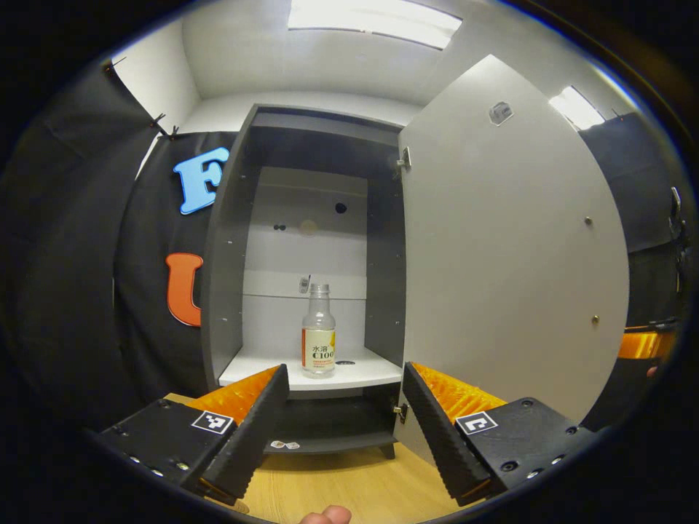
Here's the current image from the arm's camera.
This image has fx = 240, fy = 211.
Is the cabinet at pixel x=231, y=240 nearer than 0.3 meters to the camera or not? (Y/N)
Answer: N
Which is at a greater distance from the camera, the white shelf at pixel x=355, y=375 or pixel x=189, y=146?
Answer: pixel x=189, y=146
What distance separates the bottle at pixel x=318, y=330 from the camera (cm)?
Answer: 37.5 centimeters
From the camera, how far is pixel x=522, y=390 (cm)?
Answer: 15.4 centimeters
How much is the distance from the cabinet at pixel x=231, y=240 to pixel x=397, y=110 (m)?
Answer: 1.820 meters
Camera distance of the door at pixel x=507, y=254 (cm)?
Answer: 20.9 centimeters
